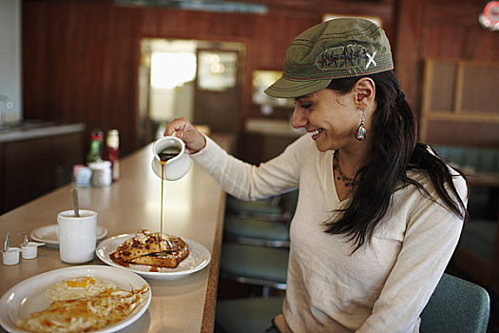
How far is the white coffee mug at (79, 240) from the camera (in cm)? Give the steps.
Edges: (79, 209), (79, 264)
True size ≈ 14.2 cm
Size in pixels = 264 - 209 = 55 px
Focal length ≈ 430 px
Distance = focal length × true size / size in pixels = 430 × 14.2 / 55 = 111.0 cm
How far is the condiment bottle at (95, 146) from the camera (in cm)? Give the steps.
Edges: (95, 129), (94, 162)
True size ≈ 17.6 cm
Size in pixels = √((95 - 94)² + (162 - 129)²) = 33 px
Distance = focal length × true size / size in pixels = 430 × 17.6 / 33 = 229.3 cm
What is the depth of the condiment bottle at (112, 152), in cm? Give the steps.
Edges: (113, 129), (113, 181)
True size ≈ 27.5 cm
Size in pixels = 181 - 129 = 52 px
Distance = focal length × true size / size in pixels = 430 × 27.5 / 52 = 227.4 cm
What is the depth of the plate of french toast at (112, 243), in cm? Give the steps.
Edges: (95, 252), (210, 261)
True size ≈ 30.2 cm
Size in pixels = √((210 - 95)² + (261 - 252)²) = 115 px
Distance = focal length × true size / size in pixels = 430 × 30.2 / 115 = 112.9 cm
